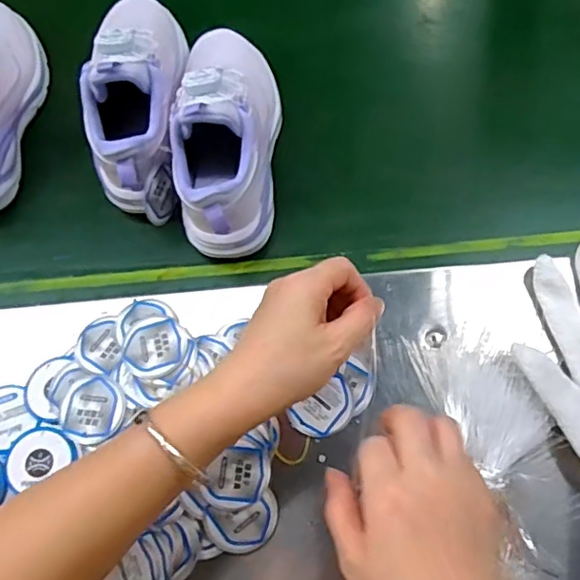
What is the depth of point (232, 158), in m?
0.426
